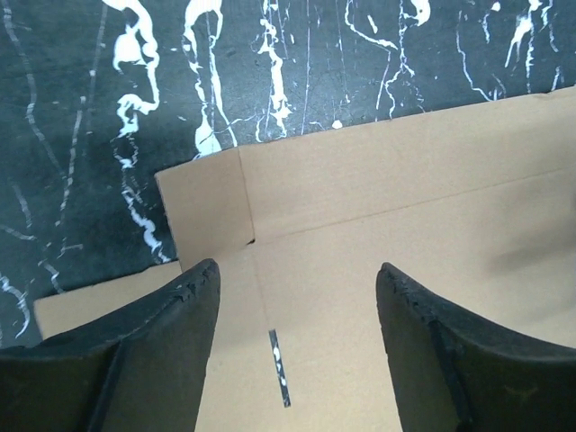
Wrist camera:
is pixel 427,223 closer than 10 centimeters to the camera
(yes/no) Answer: no
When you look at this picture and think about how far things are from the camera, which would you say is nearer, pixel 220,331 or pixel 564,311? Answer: pixel 220,331
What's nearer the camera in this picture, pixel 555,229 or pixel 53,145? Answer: pixel 53,145
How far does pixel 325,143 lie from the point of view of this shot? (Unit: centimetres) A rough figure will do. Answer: 24 centimeters
